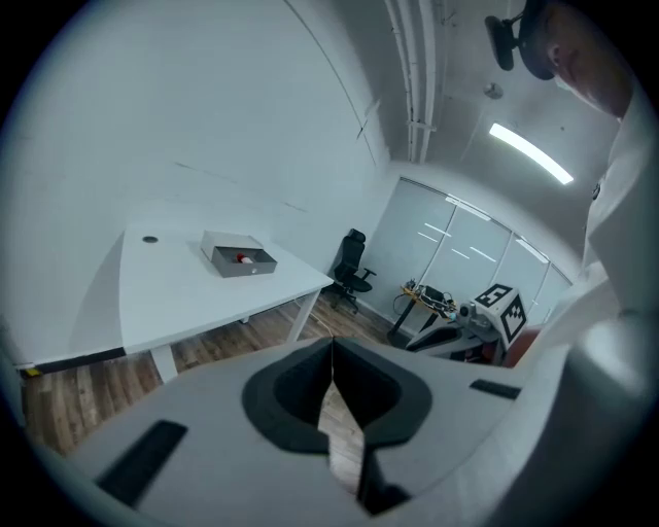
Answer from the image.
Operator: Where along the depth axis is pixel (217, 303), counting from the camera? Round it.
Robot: 32 centimeters
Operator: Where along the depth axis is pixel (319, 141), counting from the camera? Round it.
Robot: 89 centimeters
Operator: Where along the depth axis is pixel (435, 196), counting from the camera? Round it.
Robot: 191 centimeters
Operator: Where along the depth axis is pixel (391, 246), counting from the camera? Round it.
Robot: 222 centimeters
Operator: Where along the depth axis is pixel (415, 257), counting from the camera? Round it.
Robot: 209 centimeters
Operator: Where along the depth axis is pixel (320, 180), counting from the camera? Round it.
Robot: 112 centimeters
